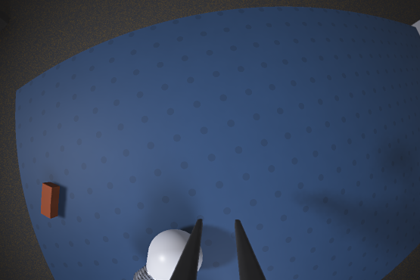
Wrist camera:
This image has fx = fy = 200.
(1) Does reaching the block near 50,200 mean moving the hand left or right?
Solution: left
(2) left or right of the jaws: the bulb
Solution: left
(3) If the gripper moves 2.9 centimeters in the direction it points, is it still short of the block near 50,200, or not?
Solution: yes
(4) Guess how far the bulb is from the lens.
Solution: 16.4 centimeters
